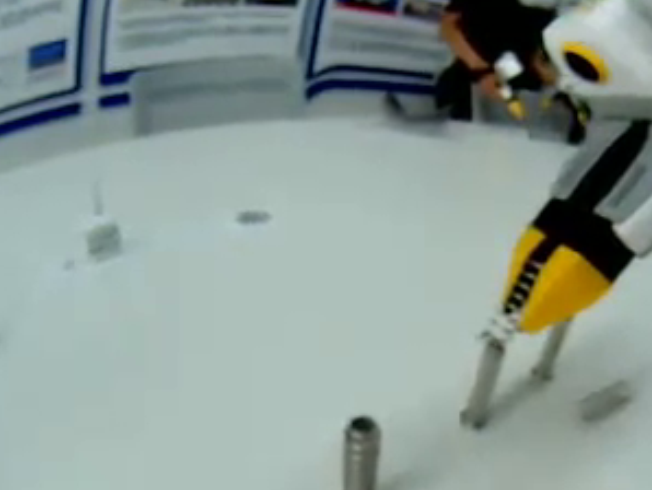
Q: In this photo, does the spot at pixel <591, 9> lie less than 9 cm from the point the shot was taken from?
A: No
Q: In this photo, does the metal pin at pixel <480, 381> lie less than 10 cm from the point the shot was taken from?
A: No
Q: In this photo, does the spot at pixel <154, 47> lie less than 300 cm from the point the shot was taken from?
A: Yes
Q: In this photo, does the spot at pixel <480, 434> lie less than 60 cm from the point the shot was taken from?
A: Yes
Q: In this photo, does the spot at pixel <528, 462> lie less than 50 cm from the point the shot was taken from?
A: Yes
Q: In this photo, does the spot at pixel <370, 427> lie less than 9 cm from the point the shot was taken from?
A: No
